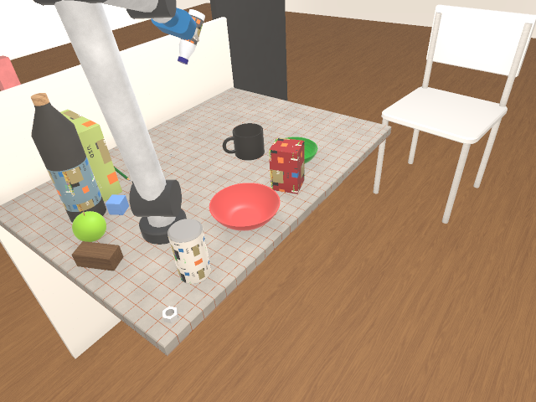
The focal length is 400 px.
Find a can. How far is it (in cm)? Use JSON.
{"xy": [189, 250], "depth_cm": 73.8}
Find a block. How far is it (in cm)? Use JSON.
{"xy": [97, 255], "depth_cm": 82.4}
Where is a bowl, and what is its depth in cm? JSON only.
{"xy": [244, 206], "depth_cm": 98.2}
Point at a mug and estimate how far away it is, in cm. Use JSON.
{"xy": [246, 145], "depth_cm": 113.4}
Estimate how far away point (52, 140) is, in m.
0.831
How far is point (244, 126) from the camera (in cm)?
119.0
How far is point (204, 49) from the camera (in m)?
1.443
